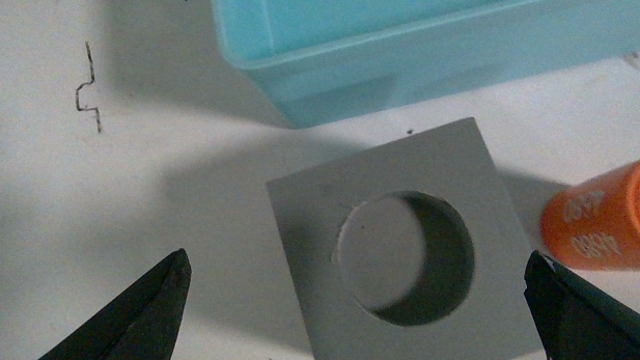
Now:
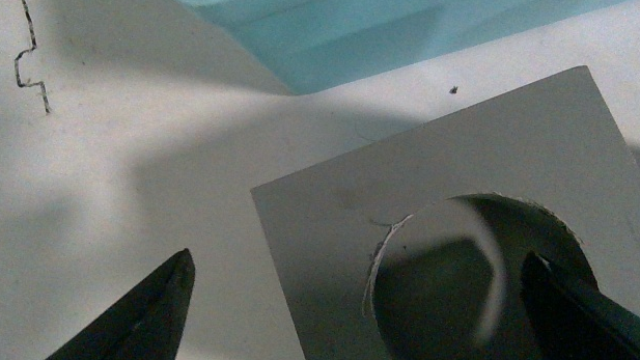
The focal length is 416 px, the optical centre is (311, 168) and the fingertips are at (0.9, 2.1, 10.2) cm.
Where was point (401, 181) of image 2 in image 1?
[360, 180]
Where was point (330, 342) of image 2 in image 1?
[310, 278]
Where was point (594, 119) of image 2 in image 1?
[477, 149]
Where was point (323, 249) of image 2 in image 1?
[308, 220]
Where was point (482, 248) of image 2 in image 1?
[411, 228]
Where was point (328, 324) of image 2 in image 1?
[311, 265]
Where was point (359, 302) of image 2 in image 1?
[331, 253]
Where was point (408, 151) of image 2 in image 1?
[365, 163]
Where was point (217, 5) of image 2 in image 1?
[256, 70]
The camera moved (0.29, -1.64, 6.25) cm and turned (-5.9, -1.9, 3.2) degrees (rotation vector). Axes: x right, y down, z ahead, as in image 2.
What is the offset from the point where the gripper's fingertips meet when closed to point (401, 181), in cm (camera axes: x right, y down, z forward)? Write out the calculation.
In image 1: (360, 180)
Lens distortion: small
Without the rotation = (360, 180) rotated by (5.9, 1.9, -3.2) degrees = (374, 134)
Disparity in y = 134 − 181 = -47 px
Pixels from centre = 134 − 168 = -34 px
Depth = (focal length × move down − pixels from centre × move ahead) / disparity = (416 × (-1.64) − (-34) × 6.25) / (-47) = (-682.24 − (-212.5)) / (-47) = -469.74 / (-47) = 10.0 cm
Right of the camera = (x − centre x) × depth / focal length = (401 − 311) × 10.0 / 416 = 2.2 cm
Down from the camera = (y − centre y) × depth / focal length = (181 − 168) × 10.0 / 416 = 0.3 cm
Offset = (right, down, depth) − fingertips = (2.2, 0.3, 10.0) − (0.9, 2.1, 10.2) = (1.3, -1.8, -0.2) cm
Between the fingers? maybe
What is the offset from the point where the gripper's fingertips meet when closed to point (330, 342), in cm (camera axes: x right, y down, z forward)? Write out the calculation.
In image 1: (310, 278)
Lens distortion: small
Without the rotation = (310, 278) rotated by (5.9, 1.9, -3.2) degrees = (329, 233)
Disparity in y = 233 − 342 = -109 px
Pixels from centre = 233 − 168 = 65 px
Depth = (focal length × move down − pixels from centre × move ahead) / disparity = (416 × (-1.64) − 65 × 6.25) / (-109) = (-682.24 − 406.25) / (-109) = -1088.49 / (-109) = 10.0 cm
Right of the camera = (x − centre x) × depth / focal length = (330 − 311) × 10.0 / 416 = 0.5 cm
Down from the camera = (y − centre y) × depth / focal length = (342 − 168) × 10.0 / 416 = 4.2 cm
Offset = (right, down, depth) − fingertips = (0.5, 4.2, 10.0) − (0.9, 2.1, 10.2) = (-0.4, 2.1, -0.2) cm
Between the fingers? maybe
